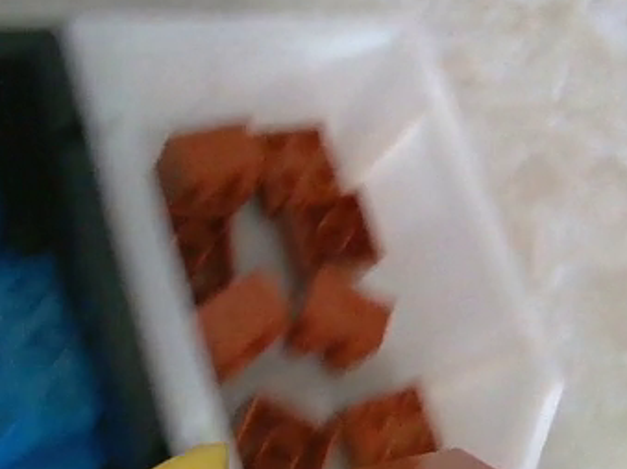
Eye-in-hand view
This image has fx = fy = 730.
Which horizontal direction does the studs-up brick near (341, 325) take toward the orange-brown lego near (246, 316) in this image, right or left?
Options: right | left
left
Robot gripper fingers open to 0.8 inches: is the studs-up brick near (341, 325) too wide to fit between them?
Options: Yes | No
Yes
